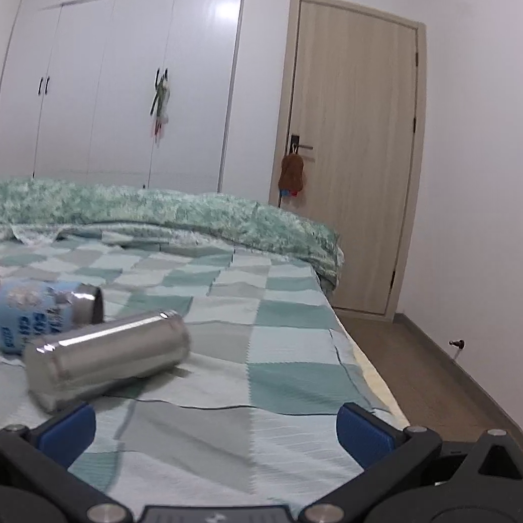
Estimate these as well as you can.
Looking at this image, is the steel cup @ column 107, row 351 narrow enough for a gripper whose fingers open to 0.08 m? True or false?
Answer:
True.
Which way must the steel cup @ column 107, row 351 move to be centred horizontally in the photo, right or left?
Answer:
right
